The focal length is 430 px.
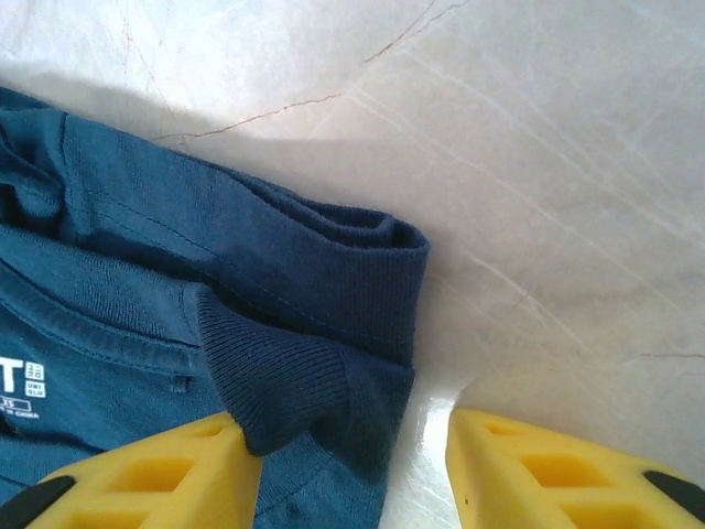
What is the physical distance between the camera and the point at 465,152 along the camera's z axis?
7.7 cm

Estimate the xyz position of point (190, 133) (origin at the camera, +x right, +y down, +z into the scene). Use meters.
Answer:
(-0.039, -0.033, 0.106)

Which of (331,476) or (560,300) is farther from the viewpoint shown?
(331,476)

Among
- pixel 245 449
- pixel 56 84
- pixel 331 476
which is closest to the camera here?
pixel 245 449

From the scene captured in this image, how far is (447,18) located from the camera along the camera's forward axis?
0.241ft

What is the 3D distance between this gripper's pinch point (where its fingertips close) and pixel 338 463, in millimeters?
11

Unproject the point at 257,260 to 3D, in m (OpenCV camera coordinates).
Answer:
(-0.020, -0.001, 0.097)

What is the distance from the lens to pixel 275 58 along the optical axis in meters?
0.09

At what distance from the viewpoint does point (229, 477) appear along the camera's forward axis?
7.0cm

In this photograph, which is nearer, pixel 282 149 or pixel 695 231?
pixel 695 231

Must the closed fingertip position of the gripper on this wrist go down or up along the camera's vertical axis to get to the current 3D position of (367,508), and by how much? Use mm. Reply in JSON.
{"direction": "down", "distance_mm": 22}

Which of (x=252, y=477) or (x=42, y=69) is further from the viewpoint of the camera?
(x=42, y=69)

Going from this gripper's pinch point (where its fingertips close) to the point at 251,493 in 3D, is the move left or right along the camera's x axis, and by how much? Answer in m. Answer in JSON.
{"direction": "left", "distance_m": 0.020}

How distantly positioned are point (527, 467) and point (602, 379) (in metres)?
0.02

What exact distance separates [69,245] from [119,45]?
0.183ft

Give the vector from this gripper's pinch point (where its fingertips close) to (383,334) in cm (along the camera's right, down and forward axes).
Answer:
(0.6, -2.1, -0.4)

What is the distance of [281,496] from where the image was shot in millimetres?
107

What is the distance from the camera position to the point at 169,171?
10.4 cm

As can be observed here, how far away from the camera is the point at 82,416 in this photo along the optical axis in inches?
5.08

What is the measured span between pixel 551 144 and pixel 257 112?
61mm

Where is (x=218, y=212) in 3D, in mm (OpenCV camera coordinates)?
(-30, -12, 100)

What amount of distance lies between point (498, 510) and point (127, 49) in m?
0.13

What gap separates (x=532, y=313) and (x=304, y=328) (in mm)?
47

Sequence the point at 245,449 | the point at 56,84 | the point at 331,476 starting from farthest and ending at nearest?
the point at 56,84 > the point at 331,476 > the point at 245,449

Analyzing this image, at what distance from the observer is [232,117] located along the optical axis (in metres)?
0.10

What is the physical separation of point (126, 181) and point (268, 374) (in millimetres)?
65

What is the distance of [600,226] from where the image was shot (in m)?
0.07
